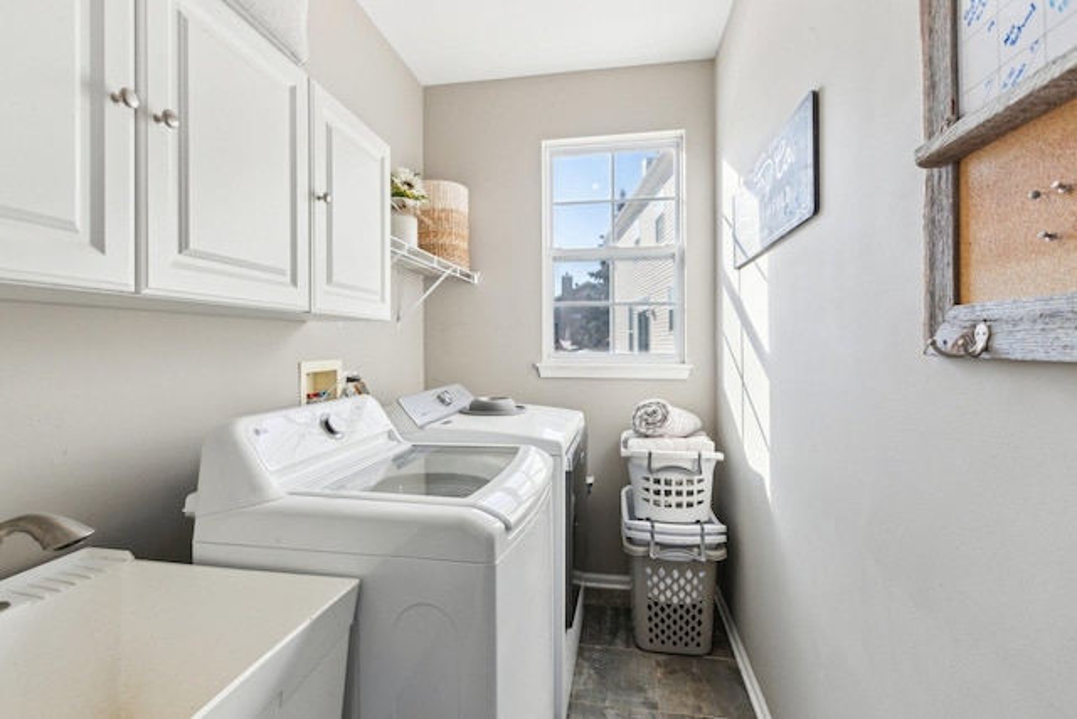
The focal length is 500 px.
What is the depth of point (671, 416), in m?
2.385
